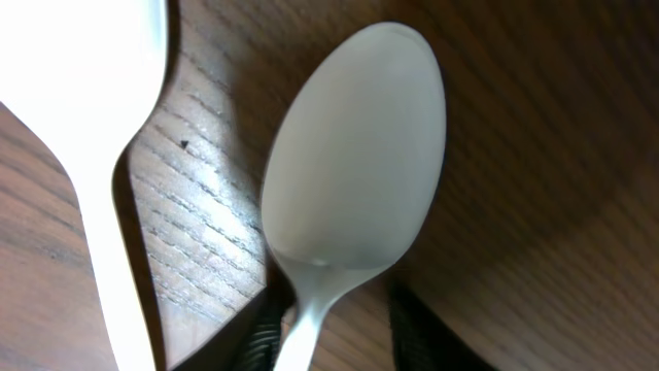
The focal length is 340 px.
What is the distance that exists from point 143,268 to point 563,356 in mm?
132

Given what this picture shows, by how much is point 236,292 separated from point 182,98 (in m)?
0.06

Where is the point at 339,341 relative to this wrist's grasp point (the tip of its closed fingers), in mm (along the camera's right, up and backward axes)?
(3, -16, -11)

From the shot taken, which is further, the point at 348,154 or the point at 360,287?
the point at 360,287

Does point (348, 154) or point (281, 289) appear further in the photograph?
point (281, 289)

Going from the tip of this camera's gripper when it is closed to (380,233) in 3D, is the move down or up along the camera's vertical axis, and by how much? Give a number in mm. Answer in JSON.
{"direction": "up", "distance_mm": 23}

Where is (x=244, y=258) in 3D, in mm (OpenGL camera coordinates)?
(-24, -19, -90)

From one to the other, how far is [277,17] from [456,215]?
0.196ft

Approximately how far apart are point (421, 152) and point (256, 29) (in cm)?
4.0

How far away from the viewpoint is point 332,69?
0.06 meters

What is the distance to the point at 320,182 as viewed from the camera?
0.07 m

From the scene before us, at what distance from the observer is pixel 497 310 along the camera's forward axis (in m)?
0.10

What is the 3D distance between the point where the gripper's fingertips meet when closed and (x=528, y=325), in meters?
0.06

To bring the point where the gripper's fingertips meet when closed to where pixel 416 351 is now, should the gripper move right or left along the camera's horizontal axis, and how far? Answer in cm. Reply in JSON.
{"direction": "right", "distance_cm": 1.8}

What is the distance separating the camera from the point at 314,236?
0.259ft

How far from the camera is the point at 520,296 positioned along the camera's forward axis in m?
0.10

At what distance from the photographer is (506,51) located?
0.06m

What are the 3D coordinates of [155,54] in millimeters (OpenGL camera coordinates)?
(-33, 25, -62)

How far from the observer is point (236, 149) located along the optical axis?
7.5cm

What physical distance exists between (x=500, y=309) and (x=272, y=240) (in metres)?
0.07

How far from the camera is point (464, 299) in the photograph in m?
0.10

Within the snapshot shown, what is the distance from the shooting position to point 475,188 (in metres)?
0.08

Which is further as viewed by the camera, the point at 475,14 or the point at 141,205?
the point at 141,205

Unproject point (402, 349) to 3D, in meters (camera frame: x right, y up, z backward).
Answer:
(0.017, -0.040, -0.081)

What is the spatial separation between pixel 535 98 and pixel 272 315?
7.8 cm
